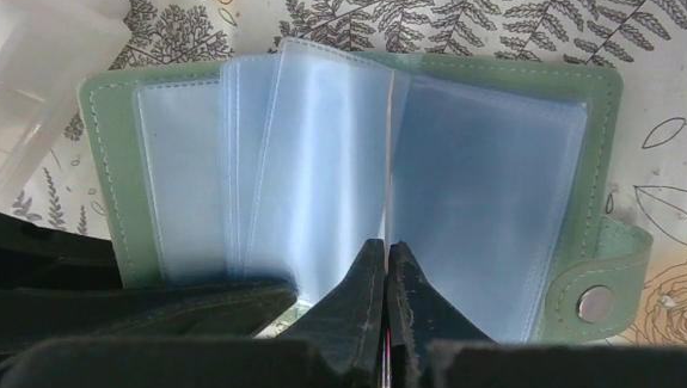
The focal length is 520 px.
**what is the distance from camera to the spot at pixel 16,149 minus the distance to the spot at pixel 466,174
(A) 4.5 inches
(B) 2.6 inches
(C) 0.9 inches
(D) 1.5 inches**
(B) 2.6 inches

